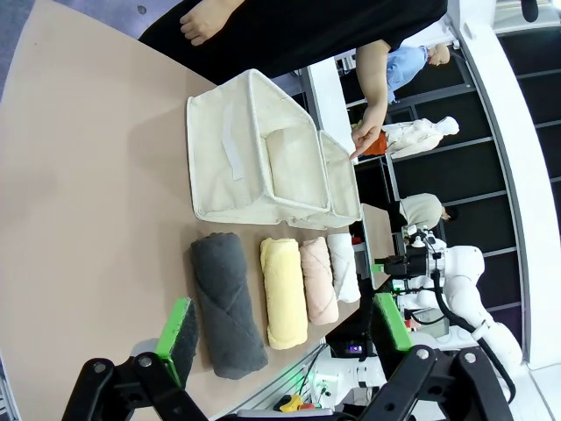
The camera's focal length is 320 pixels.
width (the yellow towel at [287, 331]): 0.075 meters
width (the dark grey towel at [234, 341]): 0.073 meters
depth at the dark grey towel at [234, 341]: 0.409 meters
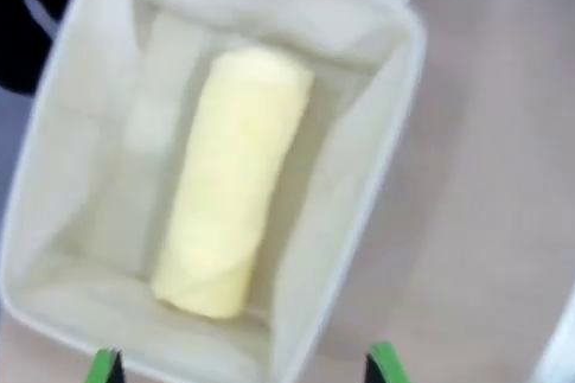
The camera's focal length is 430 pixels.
width (the pale yellow towel roll at [254, 99]): 0.073 meters
depth at the pale yellow towel roll at [254, 99]: 0.304 meters
